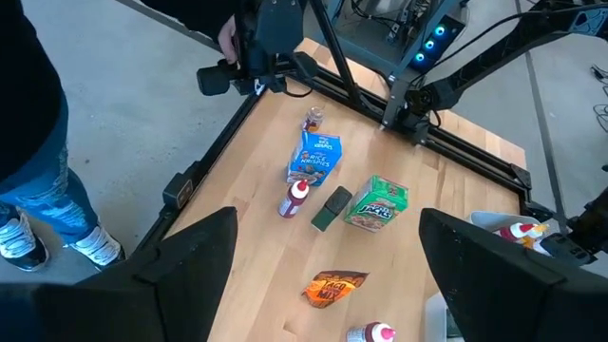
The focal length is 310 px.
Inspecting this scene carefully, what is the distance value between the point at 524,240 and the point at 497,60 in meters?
0.37

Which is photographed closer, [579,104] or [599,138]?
[599,138]

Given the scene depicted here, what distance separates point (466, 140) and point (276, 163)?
0.57m

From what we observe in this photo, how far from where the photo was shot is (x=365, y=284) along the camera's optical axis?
56.9 cm

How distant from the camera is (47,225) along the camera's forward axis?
4.021 feet

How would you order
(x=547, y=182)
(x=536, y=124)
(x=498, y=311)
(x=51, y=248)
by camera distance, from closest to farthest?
(x=498, y=311), (x=51, y=248), (x=547, y=182), (x=536, y=124)

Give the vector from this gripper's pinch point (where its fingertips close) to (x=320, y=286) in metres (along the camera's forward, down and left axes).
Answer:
(0.363, 0.162, -0.017)

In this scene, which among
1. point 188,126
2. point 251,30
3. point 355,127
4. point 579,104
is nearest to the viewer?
point 251,30

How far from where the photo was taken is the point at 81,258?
119.9 cm

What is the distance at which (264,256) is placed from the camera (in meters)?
0.54

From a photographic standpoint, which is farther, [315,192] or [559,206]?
[559,206]

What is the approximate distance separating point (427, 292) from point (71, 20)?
2245 mm

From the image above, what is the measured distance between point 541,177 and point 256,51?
2.70 metres

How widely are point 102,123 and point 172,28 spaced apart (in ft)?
2.75

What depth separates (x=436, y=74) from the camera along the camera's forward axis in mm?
2401

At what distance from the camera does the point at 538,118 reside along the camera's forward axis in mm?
2733

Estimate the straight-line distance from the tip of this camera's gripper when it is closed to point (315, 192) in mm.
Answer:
534

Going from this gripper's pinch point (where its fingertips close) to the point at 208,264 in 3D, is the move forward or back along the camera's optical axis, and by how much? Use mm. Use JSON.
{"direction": "back", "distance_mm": 29}

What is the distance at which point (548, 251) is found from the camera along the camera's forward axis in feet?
1.61

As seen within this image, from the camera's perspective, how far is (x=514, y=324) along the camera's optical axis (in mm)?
66

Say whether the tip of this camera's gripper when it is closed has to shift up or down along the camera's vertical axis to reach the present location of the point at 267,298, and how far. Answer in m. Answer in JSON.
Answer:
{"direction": "down", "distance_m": 0.196}

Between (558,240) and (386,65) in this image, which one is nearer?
(558,240)

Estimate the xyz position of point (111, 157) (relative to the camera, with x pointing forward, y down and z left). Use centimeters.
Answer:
(141.7, -5.3, 88.4)

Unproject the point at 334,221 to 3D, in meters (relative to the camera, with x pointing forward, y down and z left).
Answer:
(0.618, 0.106, -0.065)

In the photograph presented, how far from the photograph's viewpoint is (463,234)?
0.08 metres

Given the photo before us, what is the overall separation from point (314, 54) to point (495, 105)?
94.88 inches

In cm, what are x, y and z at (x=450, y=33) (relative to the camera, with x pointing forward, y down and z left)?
(213.2, -94.1, -103.3)
